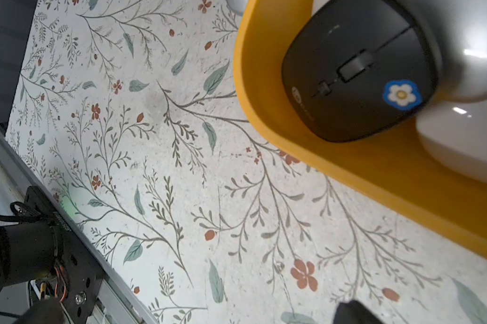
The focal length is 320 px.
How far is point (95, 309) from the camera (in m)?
0.343
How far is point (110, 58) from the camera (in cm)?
36.9
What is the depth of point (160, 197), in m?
0.296
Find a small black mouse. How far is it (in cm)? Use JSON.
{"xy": [361, 62], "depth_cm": 12.6}
